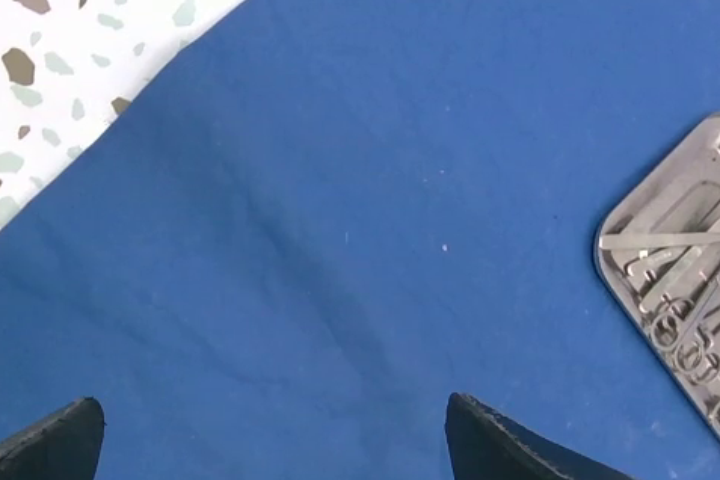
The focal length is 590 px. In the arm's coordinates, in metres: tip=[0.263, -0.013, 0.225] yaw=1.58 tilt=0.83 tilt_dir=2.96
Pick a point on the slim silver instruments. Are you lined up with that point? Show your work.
Slim silver instruments: at (702, 299)
Where the gripper would land if it went straight down: (216, 338)
Offset right in the picture ≈ 0.350 m
Offset up in the picture ≈ 0.025 m
Picture right, in the arm's axes = (cos(yaw), sin(yaw)) = (cos(1.58), sin(1.58)) = (-0.009, 1.000)
Picture up, in the arm's axes = (-sin(yaw), cos(yaw)) = (-1.000, -0.009)
Move = offset right × picture right + offset up × picture up = 0.350 × (-0.009, 1.000) + 0.025 × (-1.000, -0.009) = (-0.028, 0.350) m
Target = tip + move = (0.263, -0.013) + (-0.028, 0.350) = (0.235, 0.337) m
Distance to move = √((-0.028)² + 0.350²) = 0.351 m
Lined up (within 0.02 m)? 0.351 ≥ 0.02, so no
